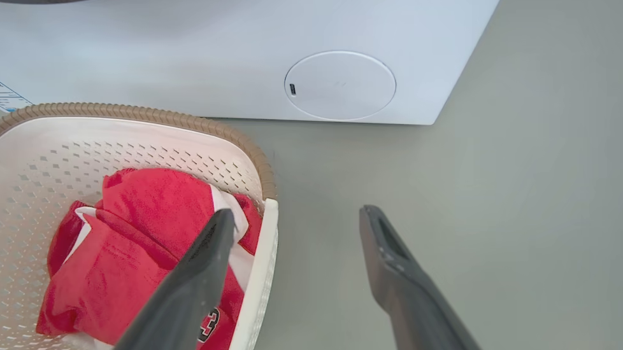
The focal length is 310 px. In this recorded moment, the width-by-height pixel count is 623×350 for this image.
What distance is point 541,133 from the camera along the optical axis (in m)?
0.366

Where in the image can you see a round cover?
[340, 86]

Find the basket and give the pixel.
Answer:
[139,114]

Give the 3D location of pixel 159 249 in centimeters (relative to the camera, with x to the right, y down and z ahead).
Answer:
(-14.2, 7.0, 28.0)

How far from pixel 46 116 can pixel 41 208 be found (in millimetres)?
98

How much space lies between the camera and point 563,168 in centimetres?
34.6

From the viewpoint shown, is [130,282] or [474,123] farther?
[474,123]

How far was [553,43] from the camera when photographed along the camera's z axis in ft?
1.363

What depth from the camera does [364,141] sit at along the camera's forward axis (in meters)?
0.391

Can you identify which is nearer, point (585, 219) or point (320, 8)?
point (320, 8)

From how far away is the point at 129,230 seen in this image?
29.0cm

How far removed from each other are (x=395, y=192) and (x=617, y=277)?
220 millimetres

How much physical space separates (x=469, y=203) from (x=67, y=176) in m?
0.433

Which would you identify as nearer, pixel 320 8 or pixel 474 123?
pixel 320 8

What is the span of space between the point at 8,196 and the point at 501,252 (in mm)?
484

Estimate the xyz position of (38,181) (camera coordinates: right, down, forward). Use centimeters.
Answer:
(-27.5, 0.6, 29.2)

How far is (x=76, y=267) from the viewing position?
277 millimetres

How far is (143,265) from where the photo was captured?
275mm

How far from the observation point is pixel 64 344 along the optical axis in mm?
256
